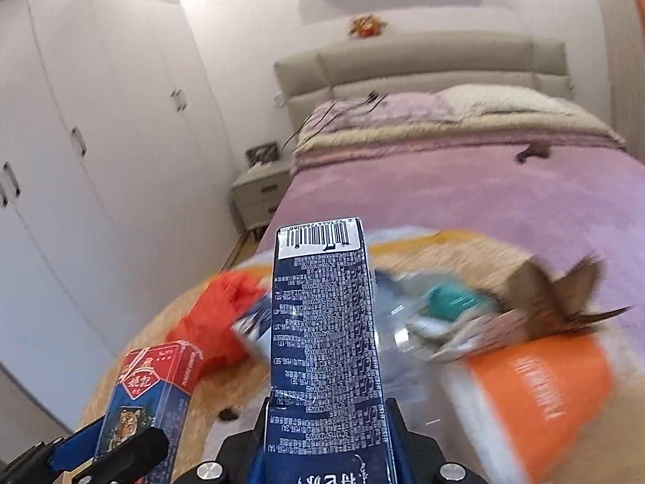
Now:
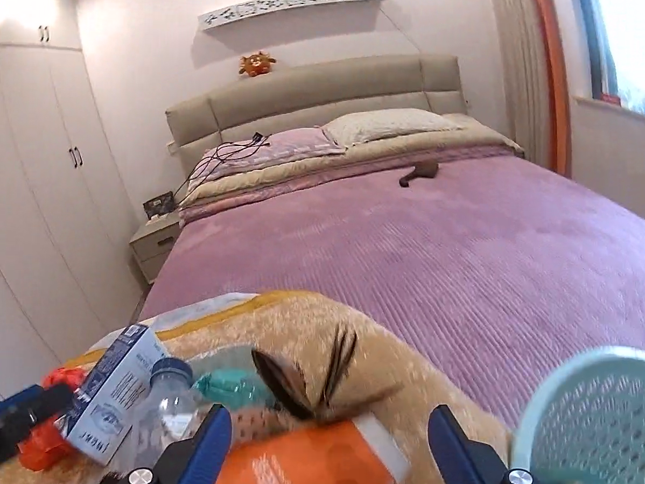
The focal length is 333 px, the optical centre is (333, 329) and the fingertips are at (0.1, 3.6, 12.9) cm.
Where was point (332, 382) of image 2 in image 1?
[587, 297]
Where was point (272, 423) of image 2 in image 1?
[529, 328]
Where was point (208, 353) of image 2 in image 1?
[406, 275]
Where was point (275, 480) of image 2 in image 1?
[545, 375]
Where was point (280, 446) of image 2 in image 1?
[543, 347]
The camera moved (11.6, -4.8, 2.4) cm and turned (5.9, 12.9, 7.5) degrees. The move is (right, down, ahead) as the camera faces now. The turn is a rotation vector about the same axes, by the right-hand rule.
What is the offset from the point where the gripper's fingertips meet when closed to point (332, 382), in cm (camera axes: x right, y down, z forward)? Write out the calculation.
Match in image 1: (587, 297)
Lens distortion: too large to triangulate
Depth ≈ 17.2 cm
Right of the camera = (x − centre x) × depth / focal length = (332 − 333) × 17.2 / 333 = -0.1 cm
Down from the camera = (y − centre y) × depth / focal length = (382 − 329) × 17.2 / 333 = 2.7 cm
From the fingertips = (right, down, depth) − fingertips = (-0.1, 2.7, 17.2) − (0.1, 3.6, 12.9) = (-0.2, -0.9, 4.3) cm
Is that point where the fingertips would close? no
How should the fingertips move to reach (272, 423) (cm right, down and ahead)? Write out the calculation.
Match in image 1: (529, 328)
Lens distortion: too large to triangulate
Depth ≈ 18.4 cm
Right of the camera ≈ -3.5 cm
Down from the camera ≈ 5.4 cm
From the fingertips = (right, down, depth) − fingertips = (-3.5, 5.4, 18.4) − (0.1, 3.6, 12.9) = (-3.6, 1.8, 5.5) cm
Is that point where the fingertips would close? no
